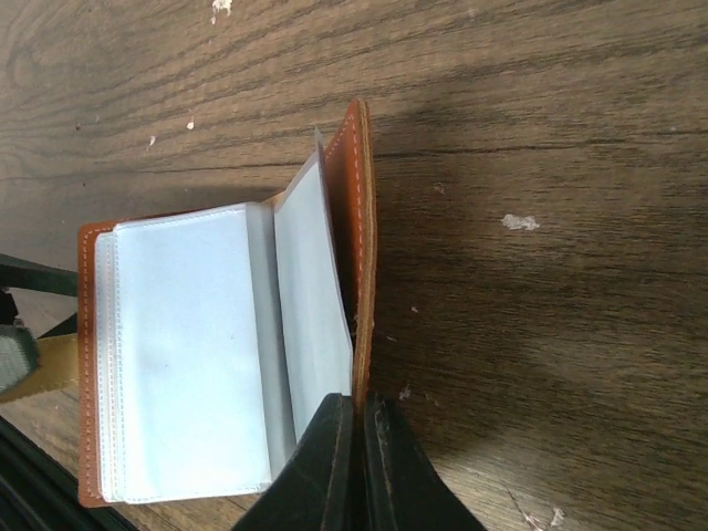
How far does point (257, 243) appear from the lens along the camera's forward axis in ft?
0.481

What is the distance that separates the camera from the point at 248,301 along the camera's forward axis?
143 mm

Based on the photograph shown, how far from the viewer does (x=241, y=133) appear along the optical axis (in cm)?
18.0

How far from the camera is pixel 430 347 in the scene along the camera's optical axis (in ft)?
0.415

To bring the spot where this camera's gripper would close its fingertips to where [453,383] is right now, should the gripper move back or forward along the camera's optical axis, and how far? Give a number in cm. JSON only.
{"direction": "forward", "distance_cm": 2.7}

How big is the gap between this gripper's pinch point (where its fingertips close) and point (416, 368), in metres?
0.038

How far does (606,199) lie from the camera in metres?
0.102

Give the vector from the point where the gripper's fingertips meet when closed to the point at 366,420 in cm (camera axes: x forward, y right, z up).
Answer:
(-1.5, 0.1, 0.6)

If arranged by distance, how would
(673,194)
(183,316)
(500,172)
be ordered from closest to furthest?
1. (673,194)
2. (500,172)
3. (183,316)

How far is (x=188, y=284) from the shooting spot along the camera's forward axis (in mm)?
148

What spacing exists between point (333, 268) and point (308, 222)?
0.072 ft

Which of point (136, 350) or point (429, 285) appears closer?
point (429, 285)

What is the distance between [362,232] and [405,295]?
4.4 centimetres

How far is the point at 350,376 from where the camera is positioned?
93 millimetres

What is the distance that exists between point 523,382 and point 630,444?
0.084 ft

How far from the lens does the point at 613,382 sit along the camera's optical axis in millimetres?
100

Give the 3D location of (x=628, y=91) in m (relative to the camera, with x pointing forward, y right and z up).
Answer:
(0.100, 0.065, 0.041)

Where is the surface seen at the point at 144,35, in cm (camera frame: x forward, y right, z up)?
(23.2, -11.3, 12.4)

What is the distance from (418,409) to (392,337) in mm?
23

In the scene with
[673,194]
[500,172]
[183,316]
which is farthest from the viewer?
[183,316]

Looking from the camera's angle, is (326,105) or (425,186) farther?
(326,105)

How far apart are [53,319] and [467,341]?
0.926 feet

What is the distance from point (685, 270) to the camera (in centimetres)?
9.3

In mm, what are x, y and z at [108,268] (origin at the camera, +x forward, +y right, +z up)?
(156, -88, -1)

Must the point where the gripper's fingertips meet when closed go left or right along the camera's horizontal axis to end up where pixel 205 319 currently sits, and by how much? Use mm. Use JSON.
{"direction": "left", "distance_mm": 51}

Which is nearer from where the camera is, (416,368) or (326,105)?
(416,368)

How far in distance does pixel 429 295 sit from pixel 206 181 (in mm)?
119
